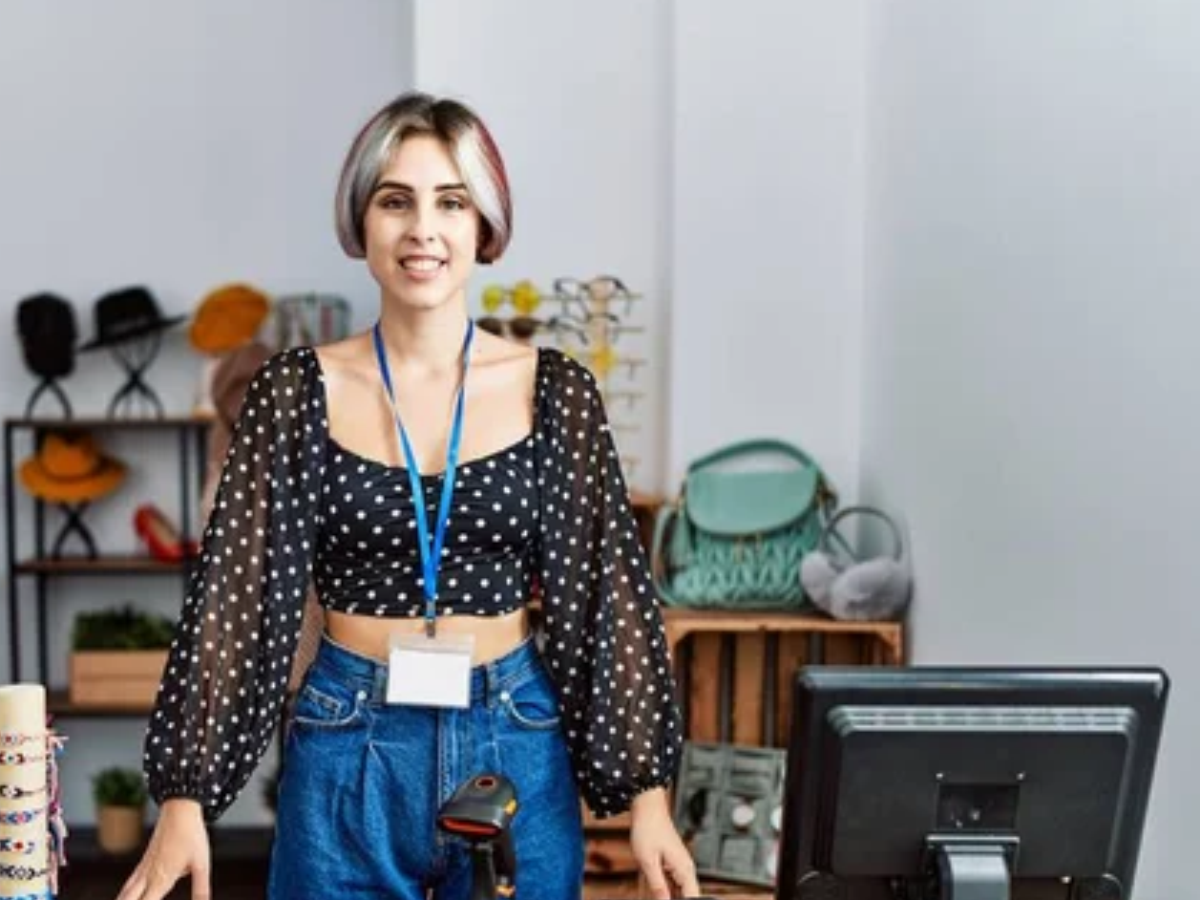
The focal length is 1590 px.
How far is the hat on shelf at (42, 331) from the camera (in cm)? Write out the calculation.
Endpoints: (46, 292), (46, 382)
Actual size: about 31.0 cm
Apparent size = 382 - 292 = 90 px
Depth = focal length * actual size / apparent size = 1590 * 31.0 / 90 = 547.7 cm
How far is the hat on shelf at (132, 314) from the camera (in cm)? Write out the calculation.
Endpoints: (84, 345), (181, 320)
Actual size: about 34.0 cm
Apparent size = sqrt((181 - 84)^2 + (345 - 320)^2) = 100 px
Depth = focal length * actual size / apparent size = 1590 * 34.0 / 100 = 540.6 cm
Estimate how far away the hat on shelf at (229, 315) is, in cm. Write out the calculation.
Endpoints: (189, 319), (266, 319)
Actual size: about 26.0 cm
Apparent size = 266 - 189 = 77 px
Depth = focal length * actual size / apparent size = 1590 * 26.0 / 77 = 536.9 cm
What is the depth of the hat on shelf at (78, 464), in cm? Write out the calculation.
Endpoints: (18, 470), (127, 470)
Actual size: about 37.5 cm
Apparent size = 127 - 18 = 109 px
Depth = focal length * actual size / apparent size = 1590 * 37.5 / 109 = 547.0 cm
